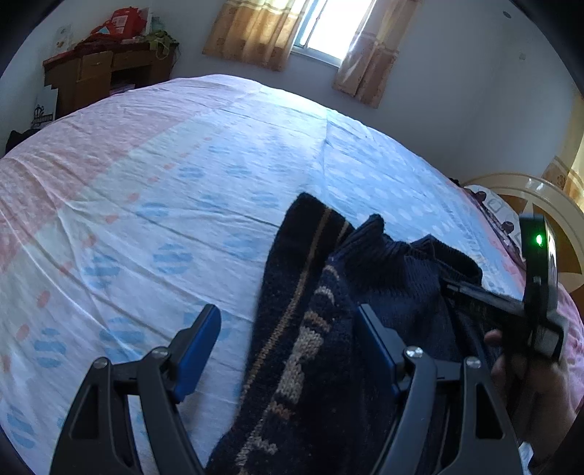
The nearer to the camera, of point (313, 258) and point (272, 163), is point (313, 258).
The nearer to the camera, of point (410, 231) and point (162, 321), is point (162, 321).
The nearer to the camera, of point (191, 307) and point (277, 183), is point (191, 307).
